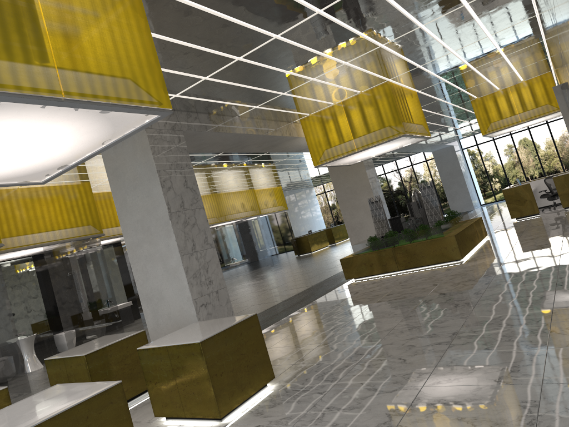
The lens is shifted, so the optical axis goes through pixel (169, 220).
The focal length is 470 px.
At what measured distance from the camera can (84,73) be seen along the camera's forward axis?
5116 millimetres

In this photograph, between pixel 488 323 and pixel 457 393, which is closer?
pixel 457 393

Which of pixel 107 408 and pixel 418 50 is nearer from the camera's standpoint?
pixel 107 408

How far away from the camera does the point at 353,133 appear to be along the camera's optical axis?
15482 mm

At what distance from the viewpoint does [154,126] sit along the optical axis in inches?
436

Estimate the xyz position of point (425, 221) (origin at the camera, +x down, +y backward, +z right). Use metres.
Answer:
(0.03, -18.02, 9.73)

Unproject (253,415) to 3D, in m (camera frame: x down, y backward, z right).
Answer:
(2.64, -6.42, 1.13)

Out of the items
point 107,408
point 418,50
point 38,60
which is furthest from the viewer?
point 418,50

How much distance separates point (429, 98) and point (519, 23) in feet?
22.2

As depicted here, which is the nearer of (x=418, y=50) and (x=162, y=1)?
(x=162, y=1)

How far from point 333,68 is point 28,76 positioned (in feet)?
31.1

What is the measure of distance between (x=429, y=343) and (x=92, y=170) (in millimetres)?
11273

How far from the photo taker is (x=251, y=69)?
10458 millimetres

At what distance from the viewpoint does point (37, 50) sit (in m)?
4.72

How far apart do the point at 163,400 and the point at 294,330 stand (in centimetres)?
505

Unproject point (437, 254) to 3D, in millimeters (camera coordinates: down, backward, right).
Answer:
(1053, -14613, 8247)

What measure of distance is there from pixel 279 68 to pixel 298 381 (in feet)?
22.8

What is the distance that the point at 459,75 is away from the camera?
16479 mm

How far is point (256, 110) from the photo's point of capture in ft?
45.8

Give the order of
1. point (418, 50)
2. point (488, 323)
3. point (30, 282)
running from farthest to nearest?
1. point (30, 282)
2. point (418, 50)
3. point (488, 323)

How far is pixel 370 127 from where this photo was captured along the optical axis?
15.1 m

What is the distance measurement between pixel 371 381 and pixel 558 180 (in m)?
20.3

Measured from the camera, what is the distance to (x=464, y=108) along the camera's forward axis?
24.1 metres
